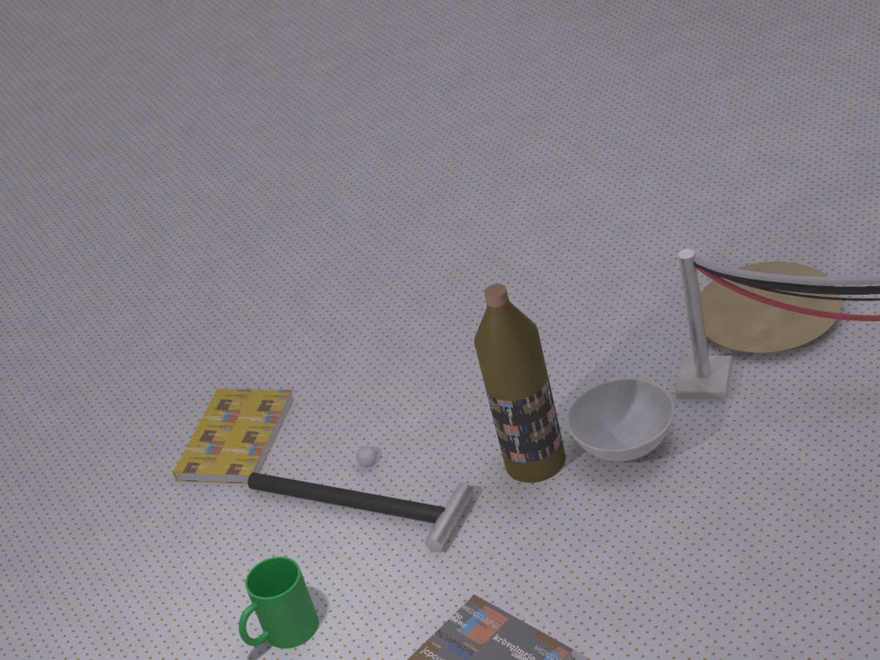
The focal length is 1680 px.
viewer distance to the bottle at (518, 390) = 7.4 feet
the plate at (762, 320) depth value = 8.3 feet
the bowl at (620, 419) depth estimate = 7.9 feet
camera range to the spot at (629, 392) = 7.9 feet
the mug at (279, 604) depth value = 7.1 feet
